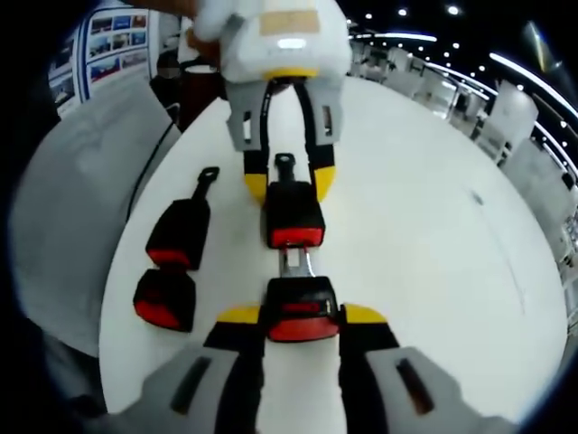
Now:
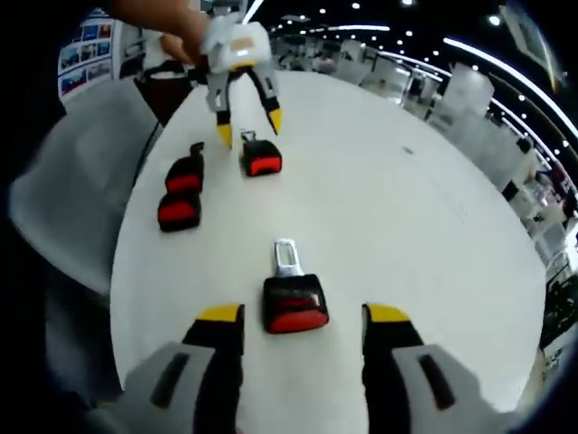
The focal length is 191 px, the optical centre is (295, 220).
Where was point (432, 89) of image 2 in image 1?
[477, 107]
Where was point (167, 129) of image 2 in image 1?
[184, 138]
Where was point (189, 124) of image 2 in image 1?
[210, 133]
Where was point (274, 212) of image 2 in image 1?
hidden
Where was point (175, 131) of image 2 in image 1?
[192, 143]
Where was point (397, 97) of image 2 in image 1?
[443, 111]
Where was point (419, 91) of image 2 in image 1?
[465, 108]
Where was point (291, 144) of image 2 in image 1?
[341, 184]
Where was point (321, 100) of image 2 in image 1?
[376, 114]
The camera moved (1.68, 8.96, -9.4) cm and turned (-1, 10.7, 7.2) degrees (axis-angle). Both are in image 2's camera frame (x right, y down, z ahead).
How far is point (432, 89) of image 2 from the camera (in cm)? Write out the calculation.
Match in image 1: (477, 107)
Lens distortion: too large to triangulate
Depth by eye ≈ 299.3 cm
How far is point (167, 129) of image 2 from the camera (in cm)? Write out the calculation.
Match in image 1: (184, 138)
Lens distortion: too large to triangulate
Depth by eye ≈ 36.9 cm
